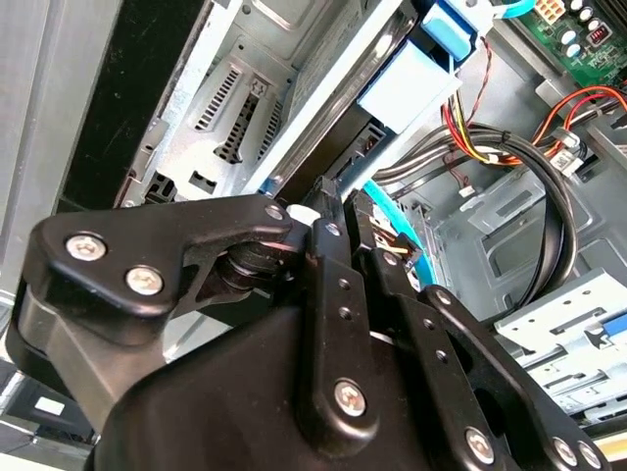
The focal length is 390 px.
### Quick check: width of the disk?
2.6 centimetres.

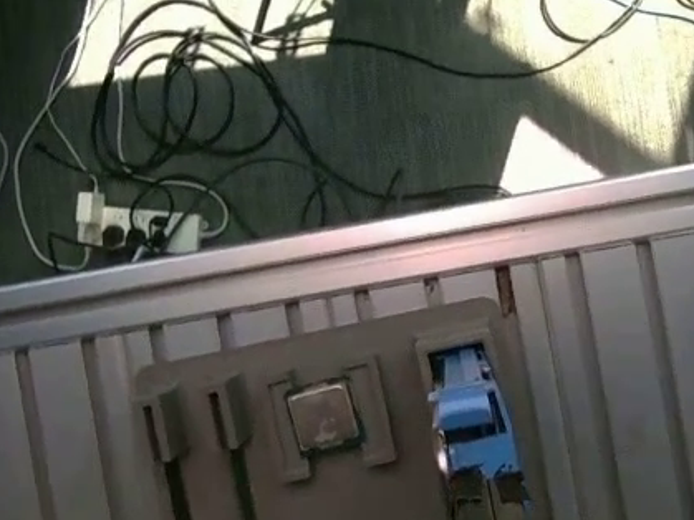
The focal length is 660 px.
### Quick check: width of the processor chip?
3.4 centimetres.

